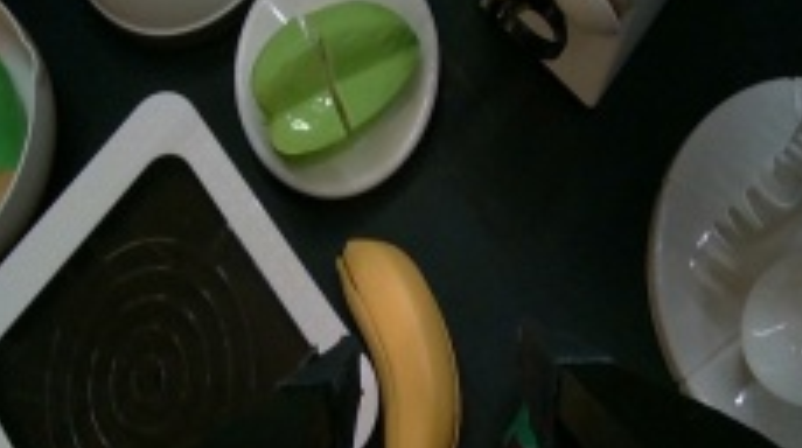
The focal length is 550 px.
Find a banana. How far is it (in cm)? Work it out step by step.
Position in the image: (397, 316)
Edge pixels: (378, 377), (454, 364)
Size in the image = sqrt((454 - 378)**2 + (377 - 364)**2) = 77 px
True size ~ 3.2 cm
Depth = focal length * true size / size in the image = 550 * 3.2 / 77 = 22.9 cm
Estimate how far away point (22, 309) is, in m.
0.241
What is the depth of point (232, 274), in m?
0.236
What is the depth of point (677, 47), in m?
0.273
